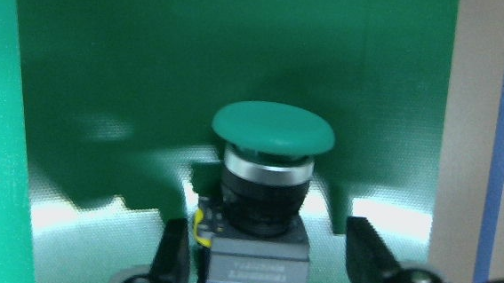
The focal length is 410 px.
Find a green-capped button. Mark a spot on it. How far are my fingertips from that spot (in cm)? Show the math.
Where the fingertips would meet: pixel (265, 239), depth ≈ 16.0 cm
Green-capped button: pixel (272, 128), depth ≈ 13.1 cm
Ahead = object depth − fingertip depth = 13.1 − 16.0 = -2.9 cm
Right of the fingertips ≈ 0.0 cm
Down from the fingertips ≈ -4.6 cm
Total distance = √(ahead² + right² + down²) = √((-2.9)² + 0.0² + (-4.6)²) = 5.4 cm
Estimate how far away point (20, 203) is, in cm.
21.6
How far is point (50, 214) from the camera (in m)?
0.147
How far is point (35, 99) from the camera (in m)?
0.140
